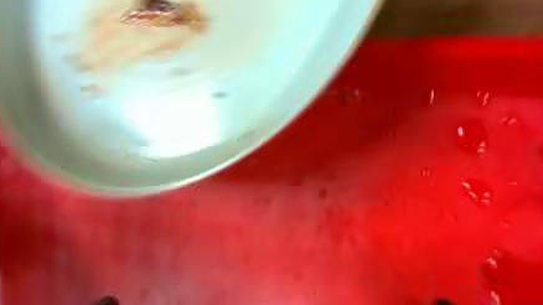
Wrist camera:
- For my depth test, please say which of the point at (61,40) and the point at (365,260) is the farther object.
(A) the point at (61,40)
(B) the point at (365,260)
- A
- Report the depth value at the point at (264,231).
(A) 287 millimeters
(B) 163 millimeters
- B
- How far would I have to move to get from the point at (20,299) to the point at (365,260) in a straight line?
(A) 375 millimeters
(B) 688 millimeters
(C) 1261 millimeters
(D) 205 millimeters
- D
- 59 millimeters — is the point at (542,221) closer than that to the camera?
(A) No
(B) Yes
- A
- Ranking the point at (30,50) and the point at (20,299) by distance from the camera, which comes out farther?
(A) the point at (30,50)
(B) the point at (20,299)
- B
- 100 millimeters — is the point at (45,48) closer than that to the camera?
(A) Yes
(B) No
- B
